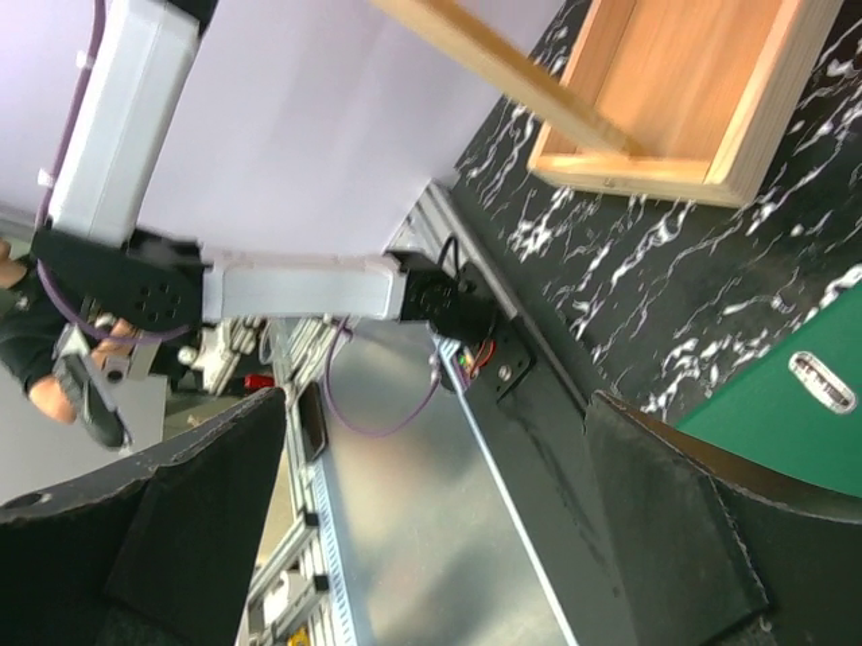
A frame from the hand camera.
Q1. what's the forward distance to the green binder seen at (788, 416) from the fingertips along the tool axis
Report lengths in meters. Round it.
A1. Looks like 0.08 m.

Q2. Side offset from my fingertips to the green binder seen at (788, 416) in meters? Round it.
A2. 0.22 m right, more or less.

